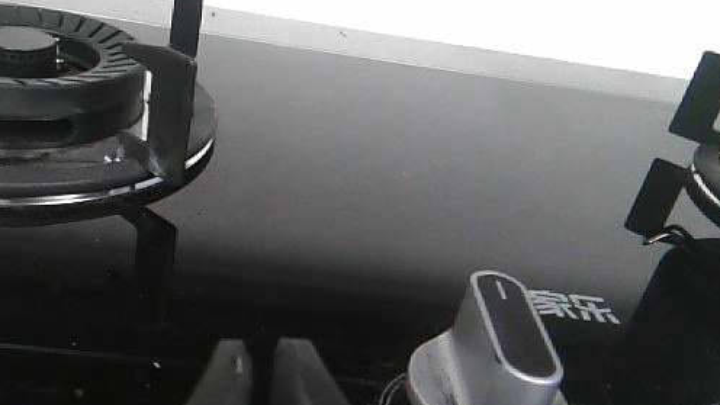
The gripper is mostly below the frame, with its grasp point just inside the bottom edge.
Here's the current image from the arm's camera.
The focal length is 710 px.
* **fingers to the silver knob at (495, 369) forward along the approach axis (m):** 0.043
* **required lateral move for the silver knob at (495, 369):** right
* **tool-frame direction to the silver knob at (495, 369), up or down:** down
